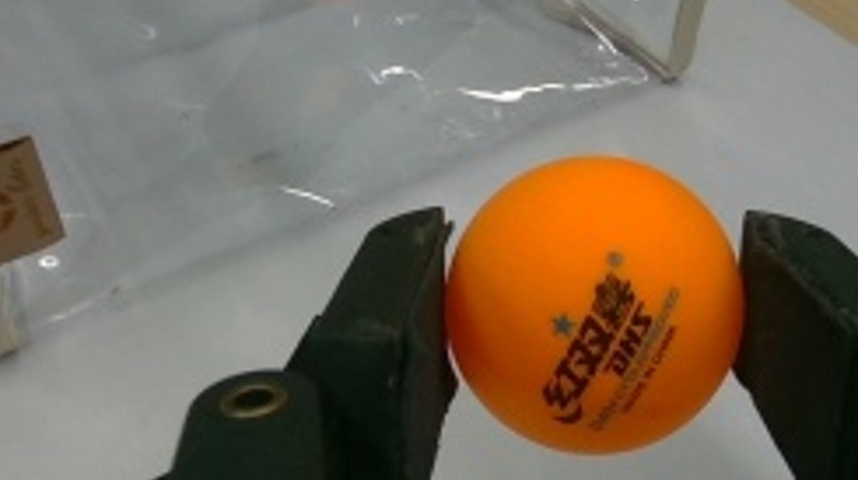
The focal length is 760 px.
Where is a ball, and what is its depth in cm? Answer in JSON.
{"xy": [590, 289], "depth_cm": 8.3}
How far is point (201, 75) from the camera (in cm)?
27.2
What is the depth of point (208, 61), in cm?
27.7
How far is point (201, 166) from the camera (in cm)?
24.3
